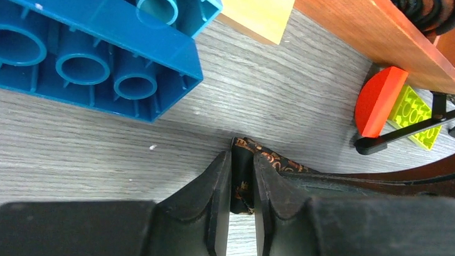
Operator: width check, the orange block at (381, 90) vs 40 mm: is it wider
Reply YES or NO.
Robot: NO.
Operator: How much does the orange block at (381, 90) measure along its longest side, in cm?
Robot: Around 5.3 cm.
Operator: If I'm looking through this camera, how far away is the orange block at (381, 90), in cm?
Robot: Around 19.4 cm.
